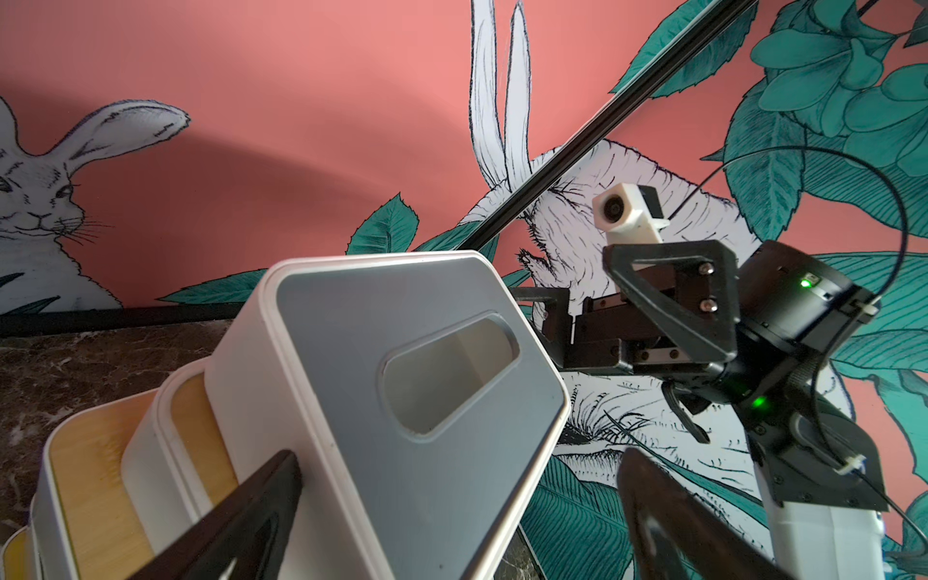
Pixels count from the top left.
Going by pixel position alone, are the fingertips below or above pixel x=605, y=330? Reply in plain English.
In the photo, the fingertips are below pixel x=605, y=330.

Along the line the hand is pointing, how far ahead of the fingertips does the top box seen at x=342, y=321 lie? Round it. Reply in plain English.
Moving straight along its axis, the tool tip reaches the level of the top box seen at x=342, y=321 after 4 cm.

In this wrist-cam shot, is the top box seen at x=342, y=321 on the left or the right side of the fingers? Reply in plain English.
Relative to the gripper, the top box seen at x=342, y=321 is on the left.

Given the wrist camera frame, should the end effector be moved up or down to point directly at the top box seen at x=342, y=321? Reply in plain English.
In my own camera frame, to point at the top box seen at x=342, y=321 I have to go up.

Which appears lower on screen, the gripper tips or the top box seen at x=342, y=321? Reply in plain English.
The gripper tips are lower in the photo.

